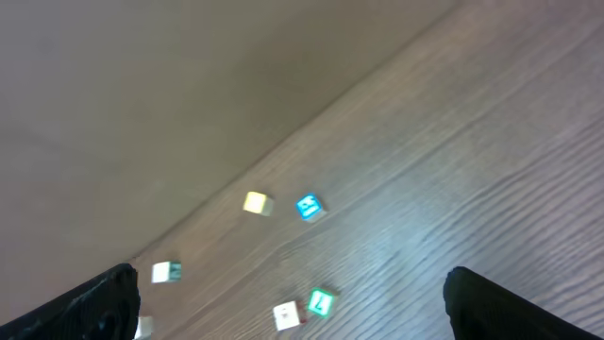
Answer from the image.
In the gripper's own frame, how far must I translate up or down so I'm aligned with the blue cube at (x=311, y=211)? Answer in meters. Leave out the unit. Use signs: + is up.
-0.172
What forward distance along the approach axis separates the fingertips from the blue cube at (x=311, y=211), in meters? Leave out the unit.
0.312
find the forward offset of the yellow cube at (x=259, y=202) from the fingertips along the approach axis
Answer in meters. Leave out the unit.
0.348
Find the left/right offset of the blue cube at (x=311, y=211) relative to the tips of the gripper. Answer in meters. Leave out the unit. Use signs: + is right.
0.016
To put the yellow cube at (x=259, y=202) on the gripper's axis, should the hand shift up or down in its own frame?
down
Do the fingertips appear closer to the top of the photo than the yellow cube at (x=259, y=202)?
no
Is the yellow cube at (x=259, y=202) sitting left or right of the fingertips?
left
